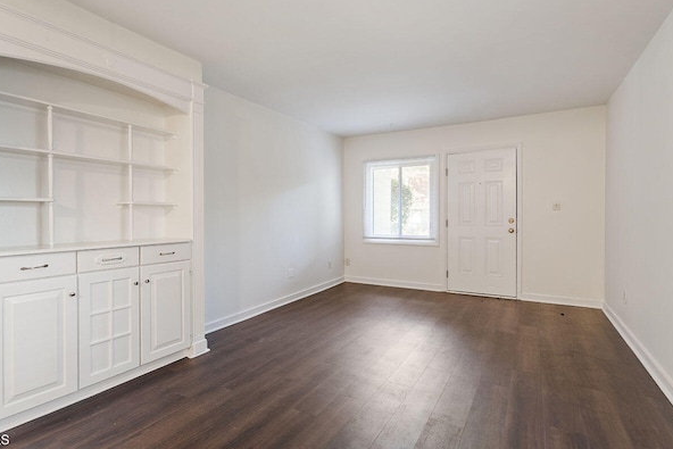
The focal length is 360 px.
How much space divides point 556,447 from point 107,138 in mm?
3471

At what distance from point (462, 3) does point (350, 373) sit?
257 cm

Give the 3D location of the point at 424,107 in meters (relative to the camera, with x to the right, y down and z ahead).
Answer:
(1.06, -1.41, 4.31)

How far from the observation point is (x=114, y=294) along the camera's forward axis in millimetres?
2433

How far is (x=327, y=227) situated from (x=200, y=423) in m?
3.81

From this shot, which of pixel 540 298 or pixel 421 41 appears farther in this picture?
pixel 540 298

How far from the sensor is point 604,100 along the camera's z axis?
410 centimetres

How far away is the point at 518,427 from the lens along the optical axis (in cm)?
198

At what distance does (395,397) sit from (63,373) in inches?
79.6

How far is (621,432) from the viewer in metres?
1.94

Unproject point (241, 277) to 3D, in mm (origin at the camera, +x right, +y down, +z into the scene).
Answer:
(-1046, 587, 3971)

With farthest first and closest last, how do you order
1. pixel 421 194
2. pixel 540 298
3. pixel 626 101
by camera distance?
pixel 421 194 → pixel 540 298 → pixel 626 101

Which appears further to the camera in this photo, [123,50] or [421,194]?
[421,194]

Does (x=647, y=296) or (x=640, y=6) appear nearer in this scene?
(x=640, y=6)

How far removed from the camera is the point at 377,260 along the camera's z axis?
19.2ft

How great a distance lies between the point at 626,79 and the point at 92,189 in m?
4.67

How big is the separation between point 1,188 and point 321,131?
392cm

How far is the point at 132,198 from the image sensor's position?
285 cm

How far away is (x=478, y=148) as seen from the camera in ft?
16.5

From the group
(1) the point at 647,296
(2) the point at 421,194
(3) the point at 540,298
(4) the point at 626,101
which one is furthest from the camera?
(2) the point at 421,194

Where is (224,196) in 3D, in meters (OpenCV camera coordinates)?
(-1.17, -0.30, 3.76)

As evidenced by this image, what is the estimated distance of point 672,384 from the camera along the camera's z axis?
2.25 metres

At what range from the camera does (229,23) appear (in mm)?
2410
